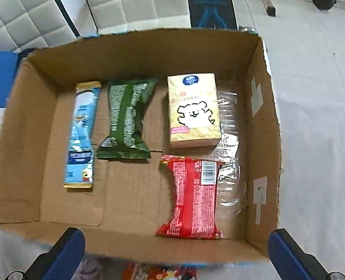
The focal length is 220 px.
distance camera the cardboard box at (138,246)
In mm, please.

Looks like 215 mm.

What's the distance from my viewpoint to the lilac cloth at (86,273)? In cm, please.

Looks like 25.0 cm.

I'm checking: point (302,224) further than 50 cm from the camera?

no

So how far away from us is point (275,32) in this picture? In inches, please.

Close to 47.5 in.

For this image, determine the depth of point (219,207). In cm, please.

Its depth is about 26.6 cm.

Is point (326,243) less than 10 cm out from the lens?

no

